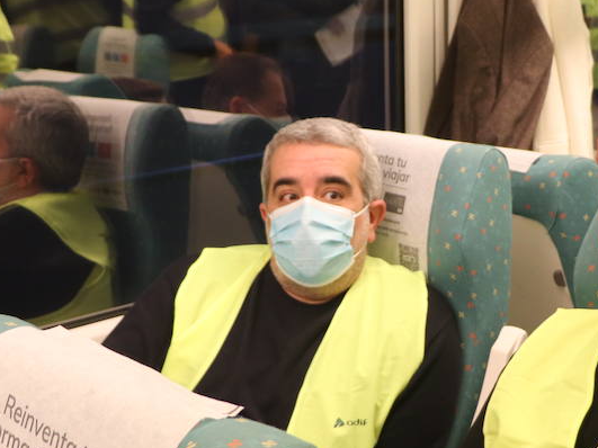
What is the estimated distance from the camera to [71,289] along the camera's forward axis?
3142mm

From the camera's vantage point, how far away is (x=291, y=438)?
1.01 meters

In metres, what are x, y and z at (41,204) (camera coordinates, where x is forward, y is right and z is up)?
(3.04, -0.61, 0.04)

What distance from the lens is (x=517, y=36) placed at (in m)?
3.72

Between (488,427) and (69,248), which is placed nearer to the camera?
(488,427)

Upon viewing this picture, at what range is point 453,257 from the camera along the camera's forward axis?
251cm

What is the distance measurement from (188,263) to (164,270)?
0.08 m

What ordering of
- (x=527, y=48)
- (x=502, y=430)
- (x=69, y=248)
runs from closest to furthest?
(x=502, y=430) → (x=69, y=248) → (x=527, y=48)

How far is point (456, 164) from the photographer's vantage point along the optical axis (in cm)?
254

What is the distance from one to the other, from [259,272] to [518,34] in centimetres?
142

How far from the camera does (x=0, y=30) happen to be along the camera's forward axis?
9.40 ft

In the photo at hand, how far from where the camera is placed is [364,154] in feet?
8.63

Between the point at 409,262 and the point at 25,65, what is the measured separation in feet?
3.30

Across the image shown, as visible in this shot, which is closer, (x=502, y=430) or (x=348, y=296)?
(x=502, y=430)

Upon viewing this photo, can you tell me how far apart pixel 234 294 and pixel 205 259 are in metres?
0.14

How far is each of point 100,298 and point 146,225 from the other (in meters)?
0.22

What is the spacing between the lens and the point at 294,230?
100 inches

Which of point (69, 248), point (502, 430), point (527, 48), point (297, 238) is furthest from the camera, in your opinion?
point (527, 48)

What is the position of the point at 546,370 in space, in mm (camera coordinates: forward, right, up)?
(2120, 428, -253)

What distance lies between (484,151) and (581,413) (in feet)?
2.26

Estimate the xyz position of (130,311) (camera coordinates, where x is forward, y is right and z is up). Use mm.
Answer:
(2749, -364, -191)

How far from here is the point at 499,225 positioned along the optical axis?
2500 mm
